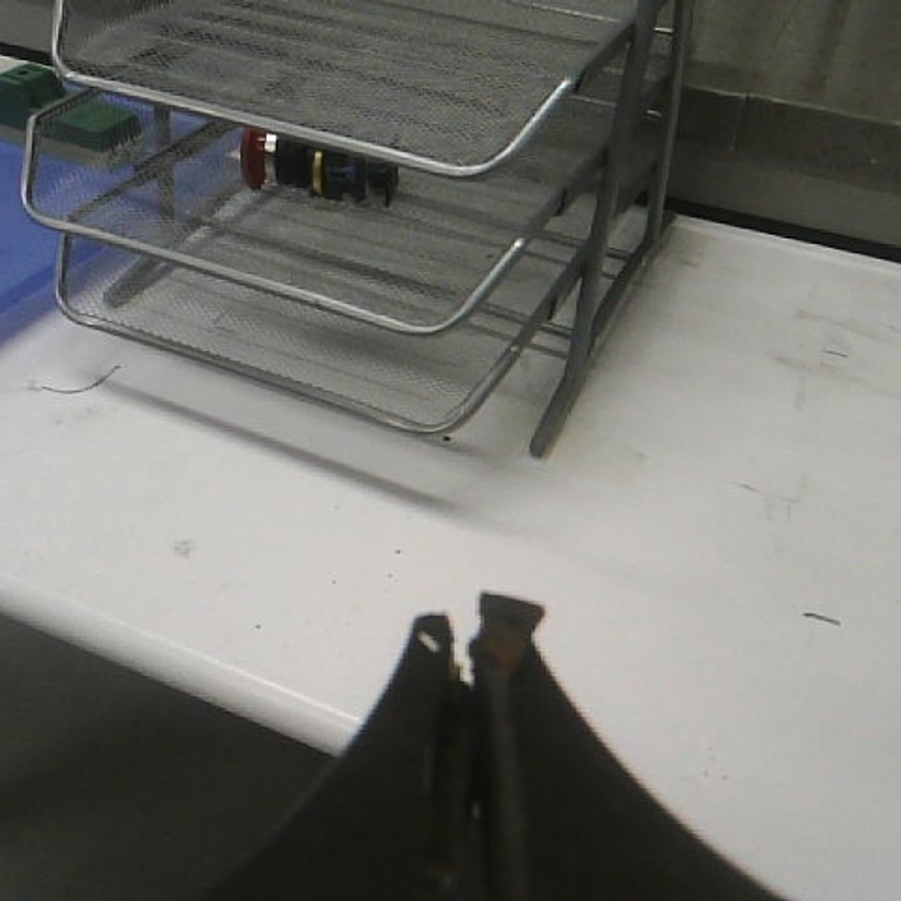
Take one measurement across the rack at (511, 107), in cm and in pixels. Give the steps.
Physical size ≈ 38.1 cm
Edge pixels: (26, 144), (660, 234)
Size in pixels = √((660 − 26)² + (234 − 144)²) = 640 px
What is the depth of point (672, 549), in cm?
43.8
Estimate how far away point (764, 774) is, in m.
0.353
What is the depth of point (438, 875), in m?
0.066
